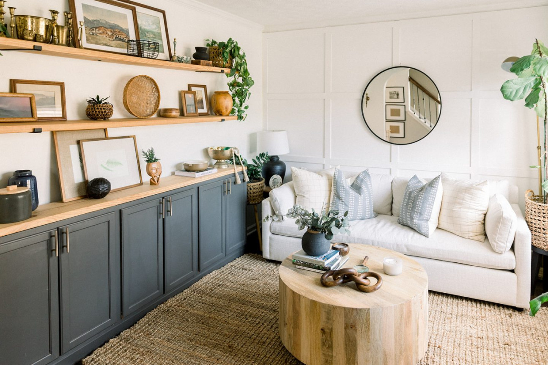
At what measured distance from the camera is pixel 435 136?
4.20m

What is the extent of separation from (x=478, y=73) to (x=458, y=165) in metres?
0.87

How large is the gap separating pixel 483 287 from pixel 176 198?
239 centimetres

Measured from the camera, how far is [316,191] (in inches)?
158

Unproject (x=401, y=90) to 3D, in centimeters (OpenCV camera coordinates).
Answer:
(129, -93, 429)

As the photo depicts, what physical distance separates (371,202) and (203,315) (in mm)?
1826

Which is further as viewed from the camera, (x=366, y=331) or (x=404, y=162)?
(x=404, y=162)

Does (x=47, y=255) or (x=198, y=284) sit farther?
(x=198, y=284)

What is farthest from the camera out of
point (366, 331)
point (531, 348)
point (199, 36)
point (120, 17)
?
point (199, 36)

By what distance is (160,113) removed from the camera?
11.6 feet

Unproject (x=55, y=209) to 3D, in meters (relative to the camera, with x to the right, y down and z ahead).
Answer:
(-1.28, 0.16, 2.48)

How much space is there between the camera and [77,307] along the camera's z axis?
8.20 feet

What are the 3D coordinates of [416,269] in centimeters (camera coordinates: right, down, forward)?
(90, 55, 268)

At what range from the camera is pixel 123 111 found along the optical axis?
3.23 m

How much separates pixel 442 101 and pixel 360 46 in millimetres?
1025

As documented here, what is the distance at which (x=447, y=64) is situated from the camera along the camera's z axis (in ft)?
13.3

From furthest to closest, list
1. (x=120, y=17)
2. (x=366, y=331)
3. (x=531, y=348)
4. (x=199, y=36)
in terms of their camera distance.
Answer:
1. (x=199, y=36)
2. (x=120, y=17)
3. (x=531, y=348)
4. (x=366, y=331)

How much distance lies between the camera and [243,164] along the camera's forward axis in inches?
172

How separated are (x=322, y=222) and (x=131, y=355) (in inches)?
56.1

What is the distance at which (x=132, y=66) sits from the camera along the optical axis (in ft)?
10.7

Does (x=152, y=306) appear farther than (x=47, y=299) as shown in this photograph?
Yes

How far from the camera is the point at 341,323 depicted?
2.22m

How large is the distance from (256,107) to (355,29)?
1388 mm
